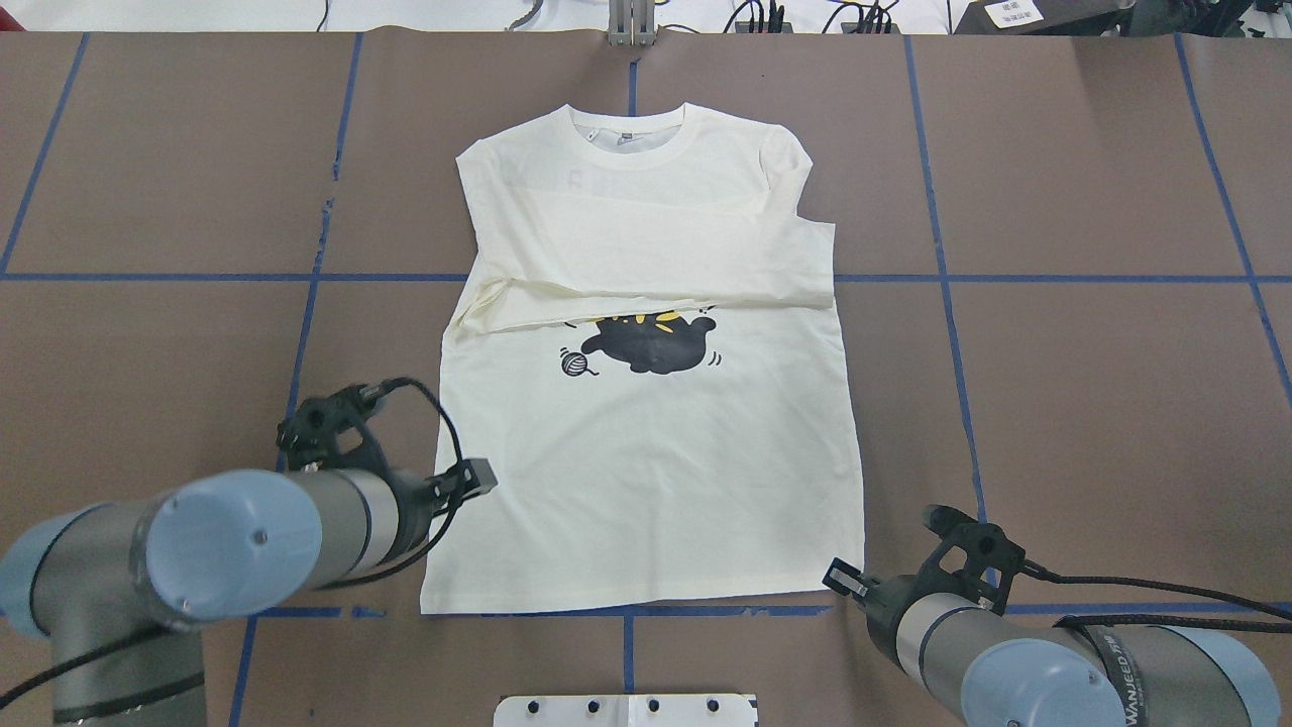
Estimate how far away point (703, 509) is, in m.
0.797
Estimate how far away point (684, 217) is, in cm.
93.0
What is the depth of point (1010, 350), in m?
0.869
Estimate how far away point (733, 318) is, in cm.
87.7
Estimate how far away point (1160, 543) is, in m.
0.790
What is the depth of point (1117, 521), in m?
0.796
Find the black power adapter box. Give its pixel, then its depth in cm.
(1030, 17), 111.8 cm
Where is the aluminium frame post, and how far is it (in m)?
(631, 22), 0.990 m
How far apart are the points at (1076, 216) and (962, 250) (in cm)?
16.8
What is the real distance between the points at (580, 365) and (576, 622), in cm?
29.3
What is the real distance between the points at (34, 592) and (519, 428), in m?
0.470
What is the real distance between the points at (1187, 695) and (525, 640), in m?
0.566
